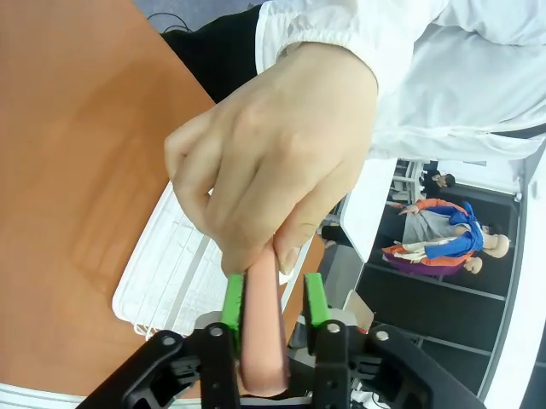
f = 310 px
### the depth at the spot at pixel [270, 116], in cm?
16.6 cm

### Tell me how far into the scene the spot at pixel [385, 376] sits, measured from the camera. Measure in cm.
9.4 cm

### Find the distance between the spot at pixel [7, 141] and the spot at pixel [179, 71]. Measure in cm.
30.1 cm

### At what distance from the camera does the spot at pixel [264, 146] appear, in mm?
164 mm

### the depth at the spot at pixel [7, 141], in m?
0.269 m

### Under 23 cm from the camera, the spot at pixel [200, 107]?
nope

